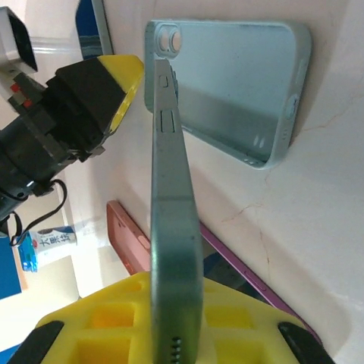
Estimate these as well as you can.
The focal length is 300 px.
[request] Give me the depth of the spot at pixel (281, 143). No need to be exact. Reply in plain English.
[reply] Looking through the camera, the spot at pixel (281, 143) is about 16 cm away.
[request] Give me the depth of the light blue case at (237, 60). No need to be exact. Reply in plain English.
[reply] Looking through the camera, the light blue case at (237, 60) is about 18 cm away.
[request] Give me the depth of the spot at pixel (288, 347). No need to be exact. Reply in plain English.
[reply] Looking through the camera, the spot at pixel (288, 347) is about 6 cm away.
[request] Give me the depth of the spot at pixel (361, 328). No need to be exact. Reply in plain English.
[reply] Looking through the camera, the spot at pixel (361, 328) is about 14 cm away.
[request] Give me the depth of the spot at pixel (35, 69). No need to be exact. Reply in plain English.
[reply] Looking through the camera, the spot at pixel (35, 69) is about 25 cm away.
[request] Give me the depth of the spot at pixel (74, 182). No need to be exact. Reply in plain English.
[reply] Looking through the camera, the spot at pixel (74, 182) is about 59 cm away.
